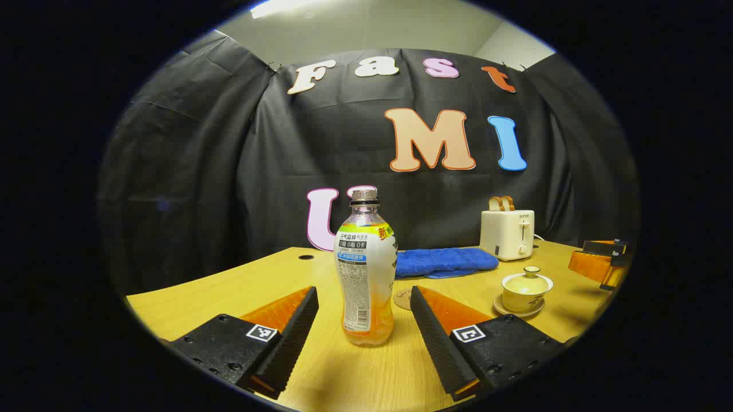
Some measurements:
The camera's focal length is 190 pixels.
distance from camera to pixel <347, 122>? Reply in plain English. As far as I can tell, pixel <347, 122> is 70.1 centimetres from the camera.
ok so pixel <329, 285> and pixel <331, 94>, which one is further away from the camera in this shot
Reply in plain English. Between pixel <329, 285> and pixel <331, 94>, the greater distance from the camera belongs to pixel <331, 94>.
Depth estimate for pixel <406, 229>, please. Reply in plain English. As far as I can tell, pixel <406, 229> is 67.1 centimetres from the camera.
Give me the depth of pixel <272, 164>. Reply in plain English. Seen from the camera, pixel <272, 164> lies at a depth of 71.9 centimetres.
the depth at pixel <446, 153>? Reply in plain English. Along the camera's viewing axis, pixel <446, 153> is 62.3 centimetres out.
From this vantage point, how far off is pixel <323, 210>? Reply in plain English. As far as I can tell, pixel <323, 210> is 72.3 centimetres from the camera.
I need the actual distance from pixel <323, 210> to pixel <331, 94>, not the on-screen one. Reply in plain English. The distance from pixel <323, 210> to pixel <331, 94> is 63.6 centimetres.
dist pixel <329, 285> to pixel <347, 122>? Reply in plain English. The segment joining pixel <329, 285> and pixel <347, 122> has a length of 70.0 centimetres.
